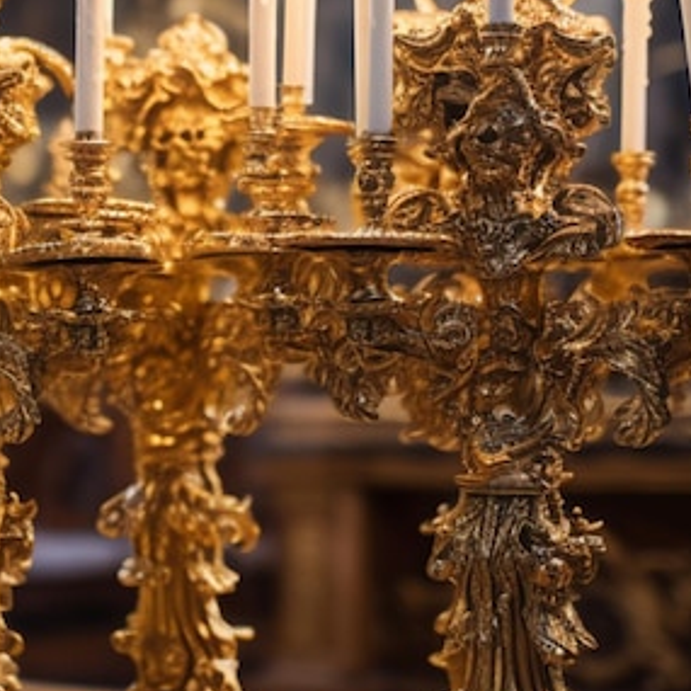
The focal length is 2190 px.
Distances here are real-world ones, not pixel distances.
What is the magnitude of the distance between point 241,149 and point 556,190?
0.54 metres

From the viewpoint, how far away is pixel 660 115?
7508mm

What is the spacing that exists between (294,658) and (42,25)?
15.0 ft

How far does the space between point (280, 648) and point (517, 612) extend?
122 inches

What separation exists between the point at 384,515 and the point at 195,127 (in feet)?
8.78

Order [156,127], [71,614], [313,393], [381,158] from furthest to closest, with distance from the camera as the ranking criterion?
[71,614]
[313,393]
[156,127]
[381,158]

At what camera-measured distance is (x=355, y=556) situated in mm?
4746

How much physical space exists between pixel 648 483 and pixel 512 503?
2.71 m

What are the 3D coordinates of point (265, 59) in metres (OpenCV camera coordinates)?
(-0.07, -0.25, 1.90)

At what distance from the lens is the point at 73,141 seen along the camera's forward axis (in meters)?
1.80

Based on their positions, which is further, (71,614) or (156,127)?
(71,614)

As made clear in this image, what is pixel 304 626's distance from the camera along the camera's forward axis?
15.6 ft

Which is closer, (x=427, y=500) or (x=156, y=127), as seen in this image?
(x=156, y=127)

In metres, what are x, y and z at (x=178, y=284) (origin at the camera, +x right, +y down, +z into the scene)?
(-0.16, -0.06, 2.15)

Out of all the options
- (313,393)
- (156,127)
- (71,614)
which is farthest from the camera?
(71,614)

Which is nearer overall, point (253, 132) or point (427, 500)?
point (253, 132)

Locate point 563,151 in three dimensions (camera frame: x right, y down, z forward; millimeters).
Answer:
(175, -155, 1760)

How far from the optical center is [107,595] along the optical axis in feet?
22.3

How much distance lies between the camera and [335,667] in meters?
4.72

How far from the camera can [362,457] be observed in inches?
186

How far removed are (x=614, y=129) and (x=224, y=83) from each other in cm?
490

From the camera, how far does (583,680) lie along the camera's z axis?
15.1 ft

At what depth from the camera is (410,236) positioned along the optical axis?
169cm
